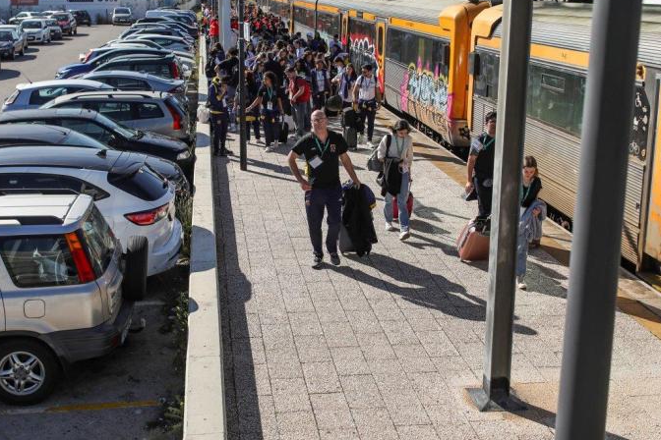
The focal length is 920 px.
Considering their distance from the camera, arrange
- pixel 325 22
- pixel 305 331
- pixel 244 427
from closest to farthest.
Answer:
pixel 244 427, pixel 305 331, pixel 325 22

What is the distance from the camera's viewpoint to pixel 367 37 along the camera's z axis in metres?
25.9

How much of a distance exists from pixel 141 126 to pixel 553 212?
7381 millimetres

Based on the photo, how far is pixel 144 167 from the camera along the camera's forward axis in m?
10.4

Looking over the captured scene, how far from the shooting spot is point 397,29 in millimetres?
21804

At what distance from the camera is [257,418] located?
22.1 ft

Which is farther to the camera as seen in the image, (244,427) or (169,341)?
(169,341)

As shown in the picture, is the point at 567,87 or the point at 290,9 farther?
the point at 290,9

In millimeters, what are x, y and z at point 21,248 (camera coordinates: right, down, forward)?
(-2470, 231, 7405)

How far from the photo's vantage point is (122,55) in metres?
26.2

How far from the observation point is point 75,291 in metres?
7.41

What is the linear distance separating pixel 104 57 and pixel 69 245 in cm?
1990

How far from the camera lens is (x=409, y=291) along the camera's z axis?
31.5 ft

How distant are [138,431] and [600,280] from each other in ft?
15.2

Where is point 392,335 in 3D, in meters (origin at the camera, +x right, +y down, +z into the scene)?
(0.57, 1.05, 8.36)

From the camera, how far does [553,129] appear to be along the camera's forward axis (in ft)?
39.8

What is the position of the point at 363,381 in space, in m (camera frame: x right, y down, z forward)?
(0.26, 1.30, 7.36)

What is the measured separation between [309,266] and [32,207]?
3.50m

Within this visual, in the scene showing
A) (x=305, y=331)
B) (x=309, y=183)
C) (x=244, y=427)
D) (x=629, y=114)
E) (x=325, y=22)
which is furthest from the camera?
(x=325, y=22)

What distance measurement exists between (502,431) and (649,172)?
398 centimetres

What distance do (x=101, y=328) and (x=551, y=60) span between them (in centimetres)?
721

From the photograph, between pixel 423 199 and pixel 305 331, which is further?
pixel 423 199

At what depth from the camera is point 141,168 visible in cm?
1026
